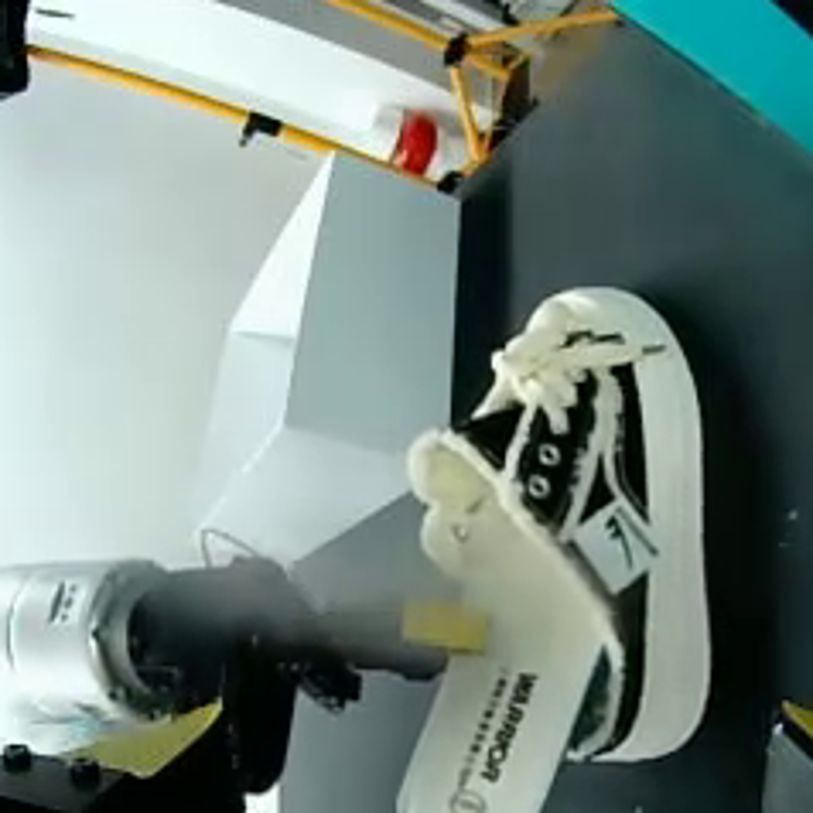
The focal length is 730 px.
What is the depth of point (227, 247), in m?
1.92
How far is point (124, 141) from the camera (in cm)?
177.5
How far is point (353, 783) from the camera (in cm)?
61.9
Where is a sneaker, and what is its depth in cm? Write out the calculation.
Position in the image: (561, 497)
Edges: (455, 580), (701, 587)
Size in pixels = √((701 - 455)² + (587 - 580)²) = 246 px
Physical size ≈ 11.2 cm
Depth = focal length · physical size / size in pixels = 730 · 11.2 / 246 = 33.2 cm
